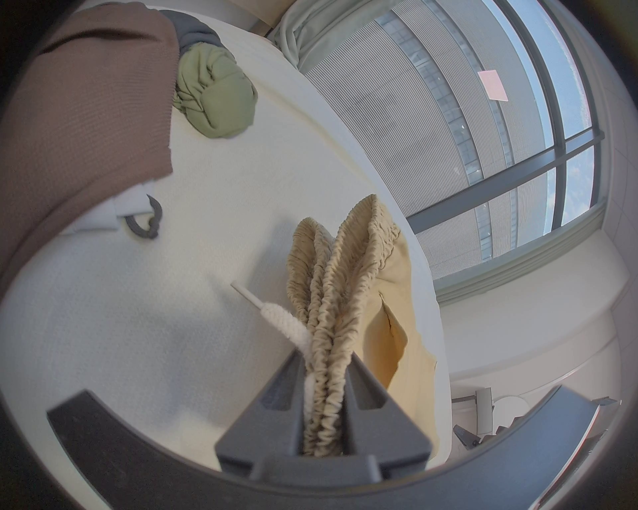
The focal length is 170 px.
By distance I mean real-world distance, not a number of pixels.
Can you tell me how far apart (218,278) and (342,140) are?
21.70 inches

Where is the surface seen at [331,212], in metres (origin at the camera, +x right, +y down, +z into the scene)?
(0.016, -0.059, 0.232)

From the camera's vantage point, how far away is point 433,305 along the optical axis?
73.7cm

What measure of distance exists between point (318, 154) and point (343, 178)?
74 mm

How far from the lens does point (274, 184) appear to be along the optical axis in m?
0.163

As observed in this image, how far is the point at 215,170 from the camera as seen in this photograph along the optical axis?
0.115m

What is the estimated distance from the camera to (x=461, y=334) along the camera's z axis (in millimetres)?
1362

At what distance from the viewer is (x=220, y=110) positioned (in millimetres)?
108

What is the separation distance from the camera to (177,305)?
71 millimetres

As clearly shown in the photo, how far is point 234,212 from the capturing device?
11.8 cm

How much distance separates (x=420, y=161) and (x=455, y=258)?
100.1 cm

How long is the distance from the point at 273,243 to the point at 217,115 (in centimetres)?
12.5

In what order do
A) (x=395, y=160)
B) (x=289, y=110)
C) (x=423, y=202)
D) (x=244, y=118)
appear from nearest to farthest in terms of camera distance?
(x=244, y=118) < (x=289, y=110) < (x=395, y=160) < (x=423, y=202)

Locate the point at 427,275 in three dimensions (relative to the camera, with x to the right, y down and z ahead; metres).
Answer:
(0.658, 0.122, 0.938)

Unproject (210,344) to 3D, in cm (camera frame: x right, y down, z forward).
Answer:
(-5.8, 4.8, 7.7)

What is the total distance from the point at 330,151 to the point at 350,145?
0.954 ft

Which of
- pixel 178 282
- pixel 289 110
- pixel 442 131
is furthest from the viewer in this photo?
pixel 442 131

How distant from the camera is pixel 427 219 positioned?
1183 mm

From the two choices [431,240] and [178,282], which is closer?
[178,282]

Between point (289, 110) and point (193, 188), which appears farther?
point (289, 110)

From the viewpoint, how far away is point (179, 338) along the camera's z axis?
0.216ft

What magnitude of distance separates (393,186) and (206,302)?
1.354 m
